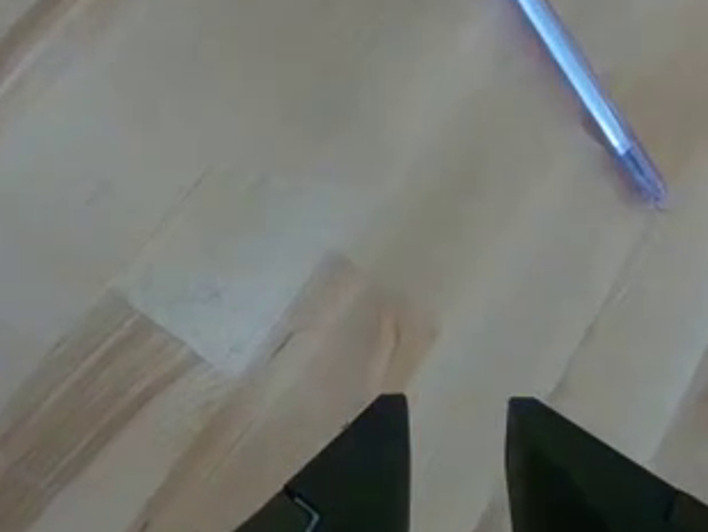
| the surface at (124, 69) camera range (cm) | 21 |
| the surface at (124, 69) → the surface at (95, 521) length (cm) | 12 |
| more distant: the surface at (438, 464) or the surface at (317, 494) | surface at (438, 464) |
